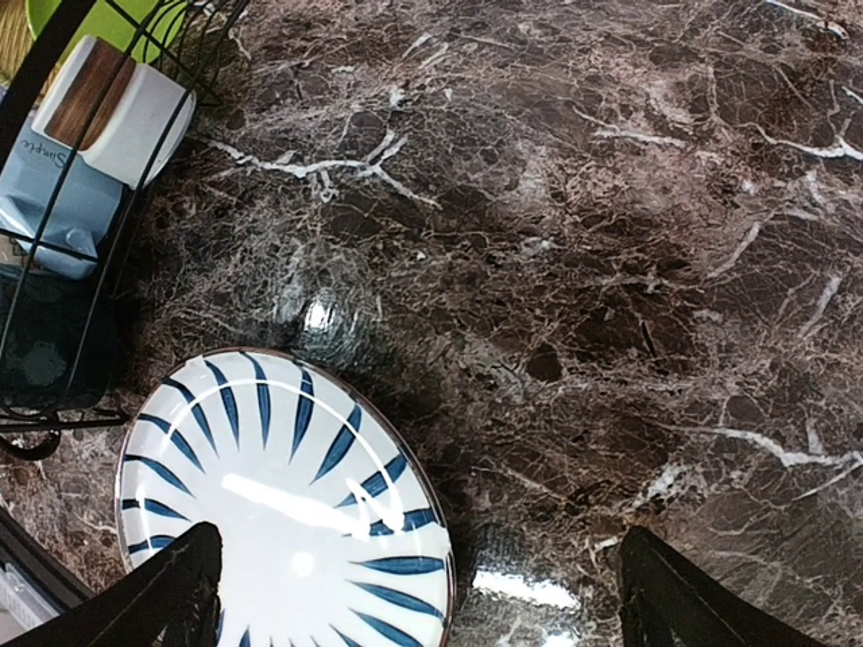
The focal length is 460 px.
Counting everything to the gripper's right as seen by the camera, is the light blue mug one of the things counted?
a: no b: yes
Answer: a
Would tapping the light blue mug from the left move it closer to the middle of the image?
a: yes b: no
Answer: a
